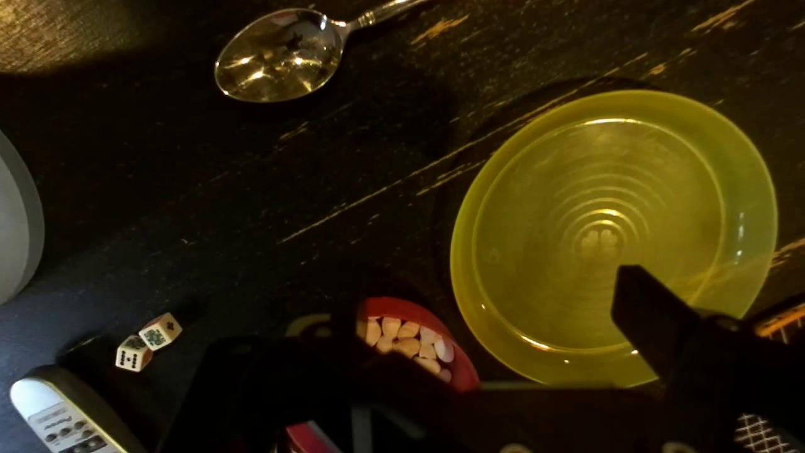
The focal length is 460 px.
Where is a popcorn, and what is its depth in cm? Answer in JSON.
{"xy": [407, 340], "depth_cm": 29.0}
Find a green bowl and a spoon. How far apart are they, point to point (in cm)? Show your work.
Green bowl: pixel (534, 207), depth ≈ 27.5 cm
Spoon: pixel (277, 56), depth ≈ 24.1 cm
Gap across the image ≈ 16.4 cm
Depth gap = 27.5 − 24.1 = 3.4 cm
Straight-line distance = √(gap across the image² + depth gap²) = √(16.4² + 3.4²) = 16.7 cm
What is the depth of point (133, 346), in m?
0.30
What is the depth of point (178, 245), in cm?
28.9
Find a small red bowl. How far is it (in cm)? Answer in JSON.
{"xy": [461, 370], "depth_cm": 28.5}
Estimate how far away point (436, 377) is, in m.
0.09
